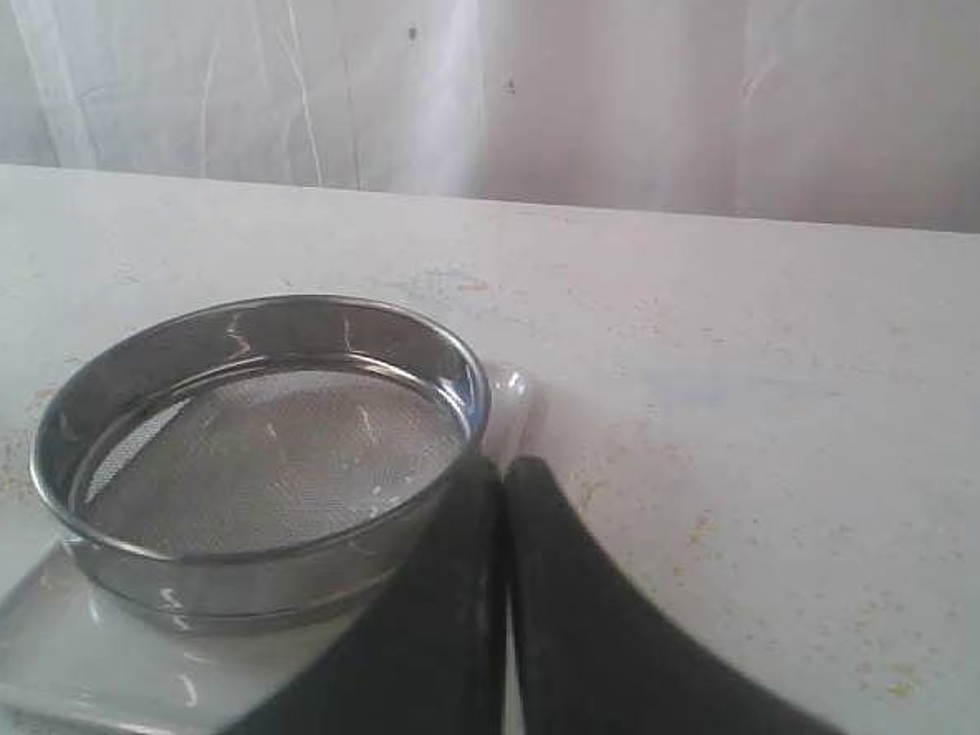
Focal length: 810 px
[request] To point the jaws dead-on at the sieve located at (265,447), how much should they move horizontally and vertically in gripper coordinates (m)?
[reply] left 0.116 m, down 0.150 m
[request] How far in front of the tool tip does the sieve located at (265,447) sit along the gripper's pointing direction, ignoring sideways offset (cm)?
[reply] 28.3 cm
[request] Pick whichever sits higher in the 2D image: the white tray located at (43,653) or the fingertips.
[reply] the fingertips
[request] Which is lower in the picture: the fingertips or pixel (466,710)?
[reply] pixel (466,710)
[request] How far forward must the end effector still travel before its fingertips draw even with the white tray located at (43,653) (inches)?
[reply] 6.3 in
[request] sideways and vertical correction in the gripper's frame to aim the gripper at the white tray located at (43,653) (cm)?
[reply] left 17.6 cm, down 17.1 cm
